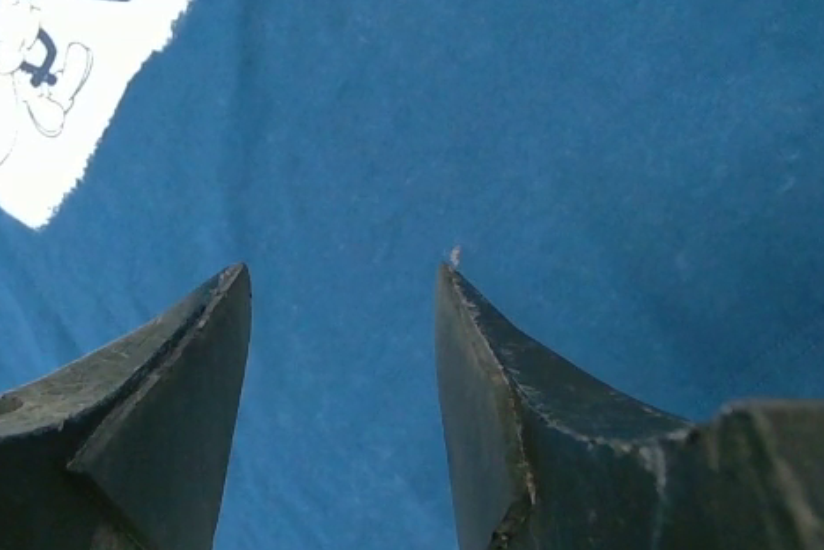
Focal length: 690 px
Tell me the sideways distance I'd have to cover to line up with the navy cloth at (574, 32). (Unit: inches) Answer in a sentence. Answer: The left/right displacement of the navy cloth at (574, 32) relative to the tool tip is 2.9 inches right.
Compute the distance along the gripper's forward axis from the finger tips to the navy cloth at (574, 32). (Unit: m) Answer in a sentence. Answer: In the gripper's forward direction, the gap from the tips to the navy cloth at (574, 32) measures 0.103 metres.
